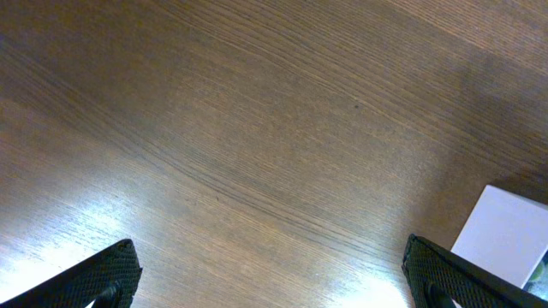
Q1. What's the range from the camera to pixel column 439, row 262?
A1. around 7.6 cm

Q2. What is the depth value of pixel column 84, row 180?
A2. around 35.4 cm

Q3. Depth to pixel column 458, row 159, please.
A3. around 30.9 cm

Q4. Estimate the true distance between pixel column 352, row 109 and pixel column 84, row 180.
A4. around 34.4 cm

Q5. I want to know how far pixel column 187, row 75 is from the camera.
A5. around 31.9 cm

